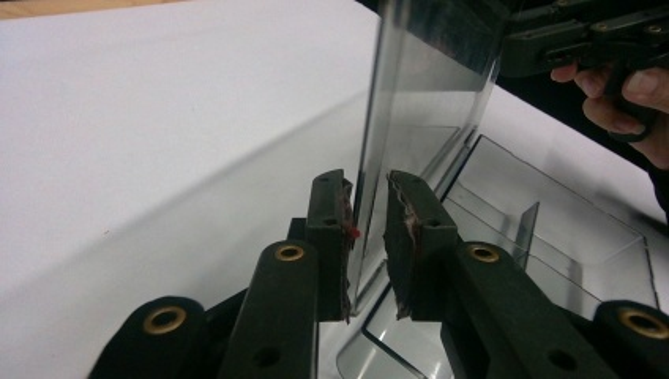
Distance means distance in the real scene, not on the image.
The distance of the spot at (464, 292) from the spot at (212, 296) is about 0.123 m.
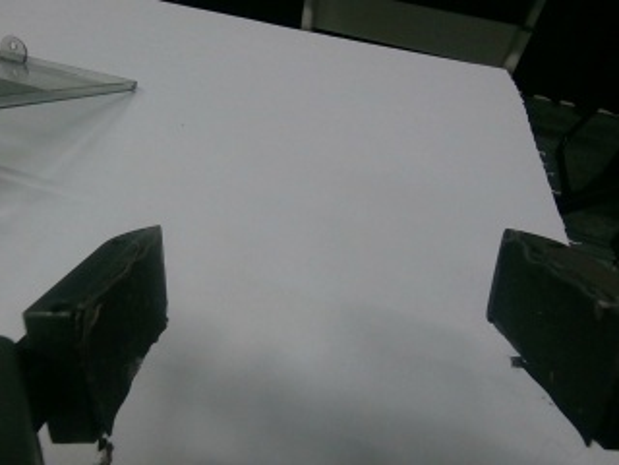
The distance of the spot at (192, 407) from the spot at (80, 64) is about 0.254 m.
